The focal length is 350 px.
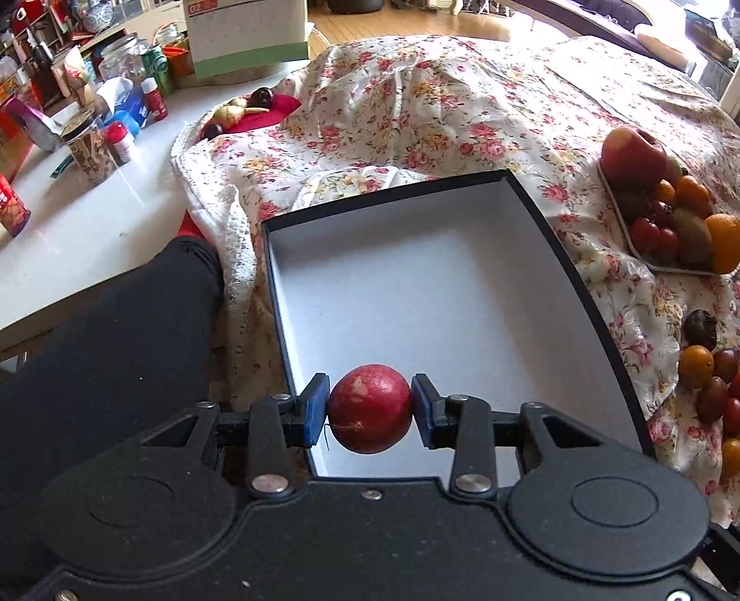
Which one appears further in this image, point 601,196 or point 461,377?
point 601,196

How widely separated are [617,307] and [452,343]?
14.4 centimetres

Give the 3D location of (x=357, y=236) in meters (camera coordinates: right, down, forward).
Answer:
(-0.014, -0.053, 0.282)

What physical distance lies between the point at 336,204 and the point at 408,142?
6.74 inches

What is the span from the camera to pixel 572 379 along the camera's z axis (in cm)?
22.2

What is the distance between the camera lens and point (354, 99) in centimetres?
43.8

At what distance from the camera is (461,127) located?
339 millimetres

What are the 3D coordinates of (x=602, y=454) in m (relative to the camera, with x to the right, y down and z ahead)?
(0.052, 0.035, 0.060)

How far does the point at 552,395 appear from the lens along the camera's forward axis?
0.718ft

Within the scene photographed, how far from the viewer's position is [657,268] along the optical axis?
24.4 cm

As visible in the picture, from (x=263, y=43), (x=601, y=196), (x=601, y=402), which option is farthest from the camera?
(x=263, y=43)

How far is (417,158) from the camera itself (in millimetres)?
359

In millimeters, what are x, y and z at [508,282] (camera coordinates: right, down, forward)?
(108, -15, 262)

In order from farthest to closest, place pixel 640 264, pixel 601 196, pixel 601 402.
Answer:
pixel 601 196 > pixel 640 264 > pixel 601 402

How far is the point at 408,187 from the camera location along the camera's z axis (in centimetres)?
26.4

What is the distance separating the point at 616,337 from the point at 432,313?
152mm

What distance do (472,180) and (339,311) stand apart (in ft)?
0.514

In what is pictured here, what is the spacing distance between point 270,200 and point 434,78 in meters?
0.279

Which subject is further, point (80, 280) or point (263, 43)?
point (263, 43)

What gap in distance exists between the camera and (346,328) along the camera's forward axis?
0.249 m

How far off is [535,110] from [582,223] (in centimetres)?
18.8

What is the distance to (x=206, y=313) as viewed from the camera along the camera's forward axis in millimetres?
229

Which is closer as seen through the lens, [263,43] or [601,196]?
[601,196]
